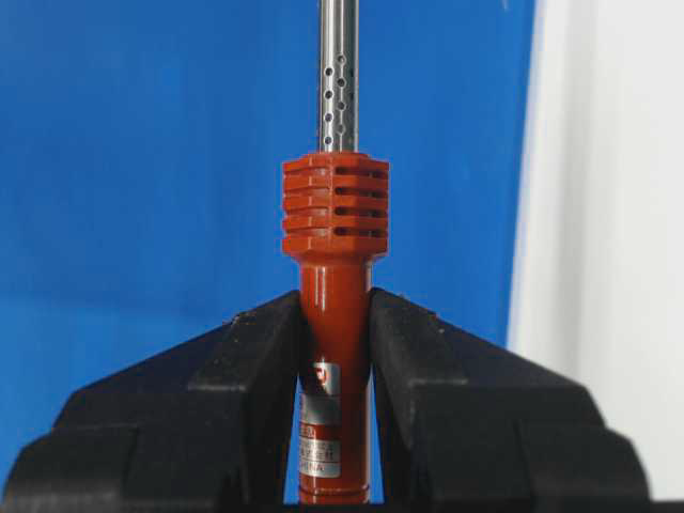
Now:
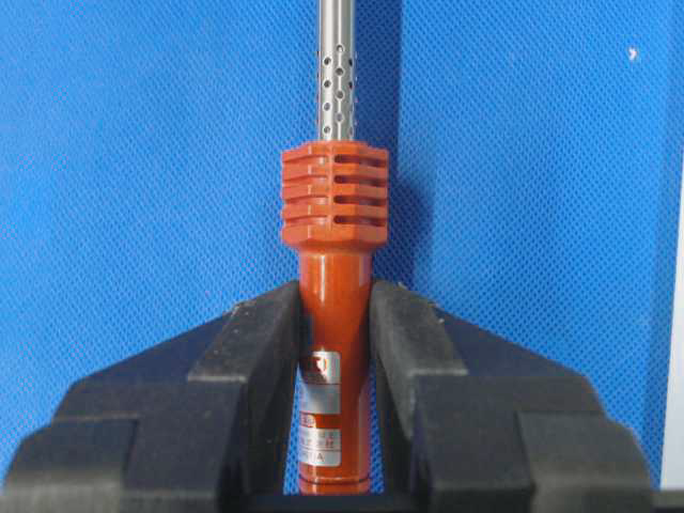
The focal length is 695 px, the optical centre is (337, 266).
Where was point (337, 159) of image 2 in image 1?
moved
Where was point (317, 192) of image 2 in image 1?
moved
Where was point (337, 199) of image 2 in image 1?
moved
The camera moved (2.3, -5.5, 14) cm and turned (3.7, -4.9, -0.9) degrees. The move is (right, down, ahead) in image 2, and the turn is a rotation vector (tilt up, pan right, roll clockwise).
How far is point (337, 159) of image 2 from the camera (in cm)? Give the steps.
Same point in image 1: it moved, so can't triangulate
Depth by eye ≈ 15.2 cm
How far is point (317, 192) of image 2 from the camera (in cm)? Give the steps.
Same point in image 1: it moved, so can't triangulate
Depth by eye ≈ 15.1 cm
